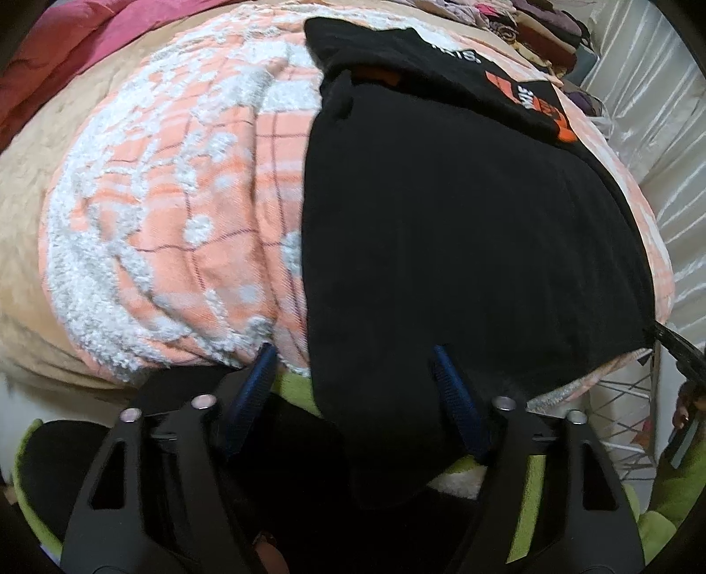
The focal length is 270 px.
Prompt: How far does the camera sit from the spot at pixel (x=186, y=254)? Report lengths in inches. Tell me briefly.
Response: From the lens, the spot at pixel (x=186, y=254) is about 4.5 inches away.

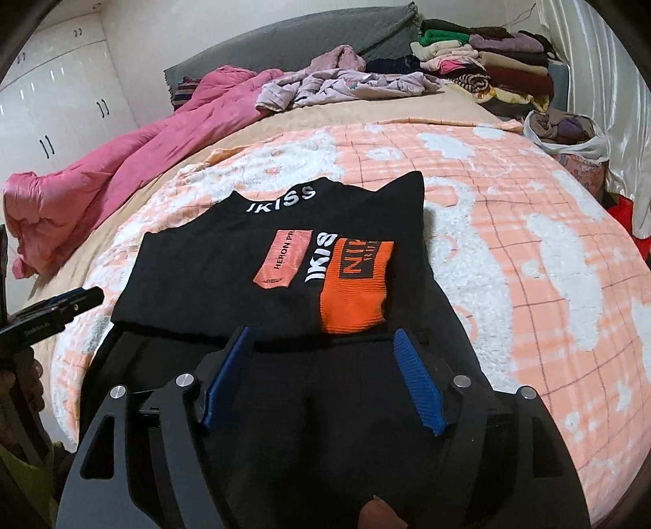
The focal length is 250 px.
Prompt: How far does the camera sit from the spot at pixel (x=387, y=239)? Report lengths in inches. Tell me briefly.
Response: From the lens, the spot at pixel (x=387, y=239) is about 8.3 inches away.

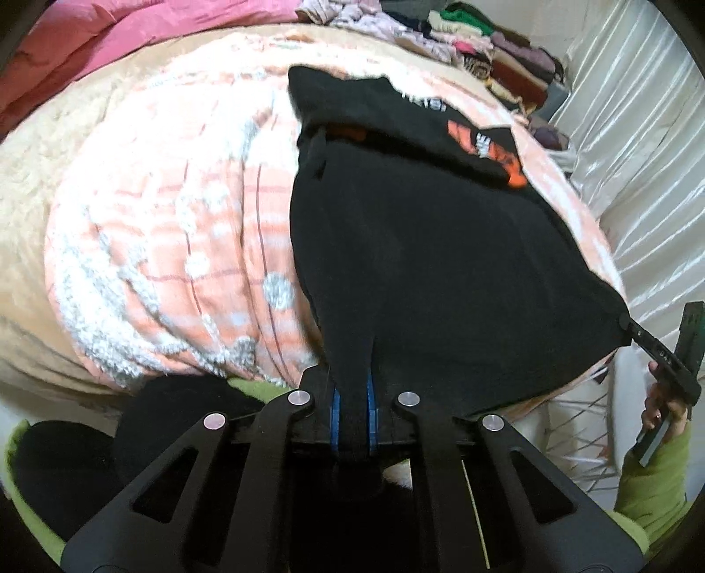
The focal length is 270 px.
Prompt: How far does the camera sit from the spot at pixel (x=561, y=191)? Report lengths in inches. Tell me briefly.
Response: From the lens, the spot at pixel (x=561, y=191) is about 18.1 inches away.

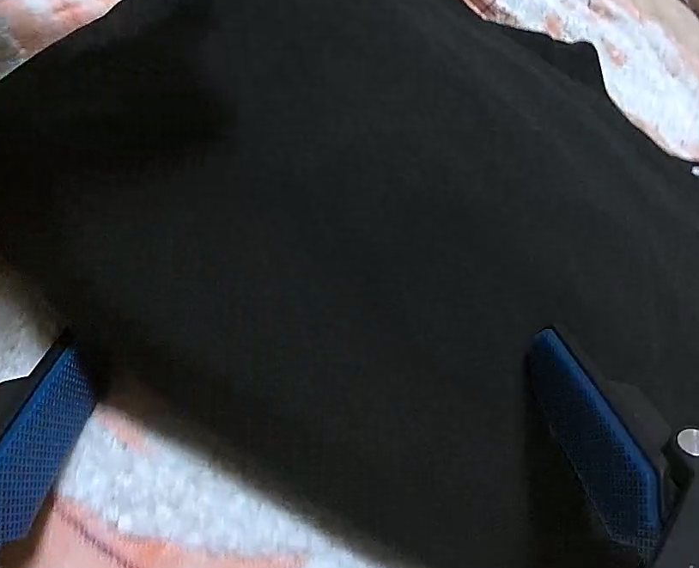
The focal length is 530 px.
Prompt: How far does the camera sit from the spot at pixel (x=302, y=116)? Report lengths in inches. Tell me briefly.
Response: From the lens, the spot at pixel (x=302, y=116) is about 5.0 inches away.

